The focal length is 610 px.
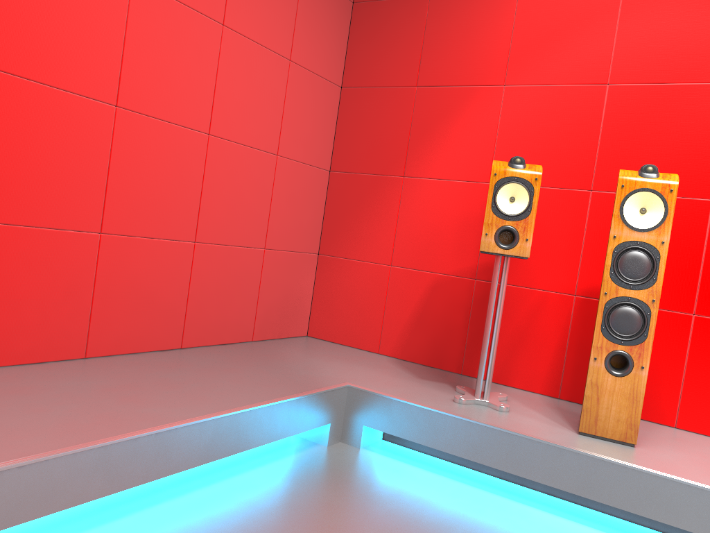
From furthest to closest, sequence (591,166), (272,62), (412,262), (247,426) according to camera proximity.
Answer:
1. (412,262)
2. (272,62)
3. (591,166)
4. (247,426)

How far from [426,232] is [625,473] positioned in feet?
5.36

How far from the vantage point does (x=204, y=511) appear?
6.02ft

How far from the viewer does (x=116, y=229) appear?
8.12ft

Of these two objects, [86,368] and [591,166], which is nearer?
[86,368]

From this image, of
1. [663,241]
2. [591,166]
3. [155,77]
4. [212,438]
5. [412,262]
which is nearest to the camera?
[212,438]

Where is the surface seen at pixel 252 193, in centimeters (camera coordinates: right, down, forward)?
(-52, -37, 313)

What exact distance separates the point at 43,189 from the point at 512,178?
179 cm

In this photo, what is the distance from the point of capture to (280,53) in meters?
3.16

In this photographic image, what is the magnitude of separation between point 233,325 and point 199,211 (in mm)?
640

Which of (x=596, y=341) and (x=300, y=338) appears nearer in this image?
(x=596, y=341)

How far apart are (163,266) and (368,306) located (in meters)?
1.24

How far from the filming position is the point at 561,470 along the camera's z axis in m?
2.16

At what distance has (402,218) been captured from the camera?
341 centimetres

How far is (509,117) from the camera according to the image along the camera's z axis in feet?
10.2

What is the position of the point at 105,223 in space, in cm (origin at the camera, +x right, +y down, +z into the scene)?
(-99, -17, 243)

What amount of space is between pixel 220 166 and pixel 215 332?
81 cm

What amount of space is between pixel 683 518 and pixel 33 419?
1990 mm

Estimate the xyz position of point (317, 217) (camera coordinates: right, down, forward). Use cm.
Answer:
(-22, -29, 363)

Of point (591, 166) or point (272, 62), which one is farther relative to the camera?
point (272, 62)

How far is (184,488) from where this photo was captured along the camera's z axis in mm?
1971

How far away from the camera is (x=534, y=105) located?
3050mm

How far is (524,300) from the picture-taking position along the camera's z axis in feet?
9.97
